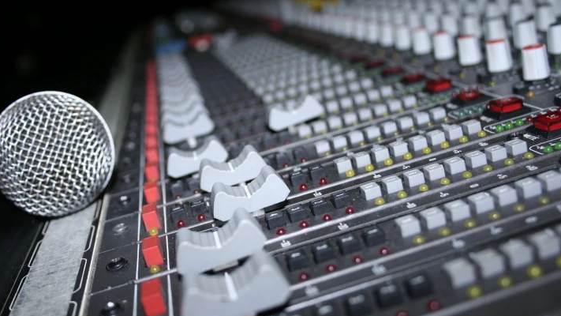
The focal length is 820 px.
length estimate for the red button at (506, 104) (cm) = 1.5
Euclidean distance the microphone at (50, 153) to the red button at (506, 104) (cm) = 19.0
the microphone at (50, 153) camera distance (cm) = 33.7
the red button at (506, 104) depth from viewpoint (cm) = 34.2
